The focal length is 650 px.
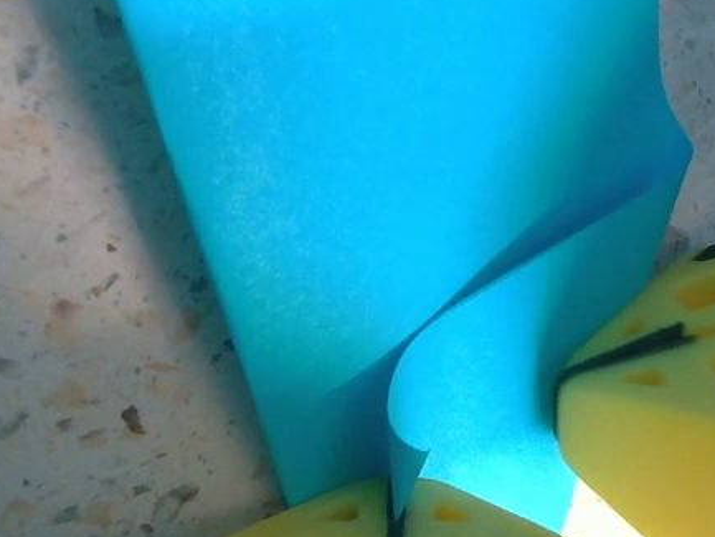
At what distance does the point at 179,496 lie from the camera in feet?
0.26

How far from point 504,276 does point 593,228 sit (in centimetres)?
2.0

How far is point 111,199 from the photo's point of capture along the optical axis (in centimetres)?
7.0

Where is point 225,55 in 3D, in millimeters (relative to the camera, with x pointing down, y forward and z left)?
(-22, 68, 14)

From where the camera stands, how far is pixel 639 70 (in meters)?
0.10

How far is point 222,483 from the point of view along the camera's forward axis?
81 millimetres

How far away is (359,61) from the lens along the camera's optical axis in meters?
0.08

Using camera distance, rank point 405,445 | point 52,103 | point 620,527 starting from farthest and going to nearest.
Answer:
point 620,527 → point 405,445 → point 52,103

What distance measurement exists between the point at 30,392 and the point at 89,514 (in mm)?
16

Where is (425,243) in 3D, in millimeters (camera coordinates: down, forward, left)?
(-3, 86, -9)

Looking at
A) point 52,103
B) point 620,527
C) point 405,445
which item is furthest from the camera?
point 620,527

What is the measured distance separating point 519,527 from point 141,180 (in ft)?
0.19

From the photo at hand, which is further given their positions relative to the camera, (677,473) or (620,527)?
(620,527)

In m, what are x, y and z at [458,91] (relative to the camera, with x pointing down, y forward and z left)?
(-0.023, 0.085, -0.013)

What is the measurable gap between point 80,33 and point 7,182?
1.7cm

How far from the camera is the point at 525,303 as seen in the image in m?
0.10

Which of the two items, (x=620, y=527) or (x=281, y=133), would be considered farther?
(x=620, y=527)

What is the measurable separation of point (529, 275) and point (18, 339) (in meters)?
0.07

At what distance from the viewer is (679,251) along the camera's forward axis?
12.7 cm

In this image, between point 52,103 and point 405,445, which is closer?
point 52,103

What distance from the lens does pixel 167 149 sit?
0.07 meters

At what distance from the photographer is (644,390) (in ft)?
0.29

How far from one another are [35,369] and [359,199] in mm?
40
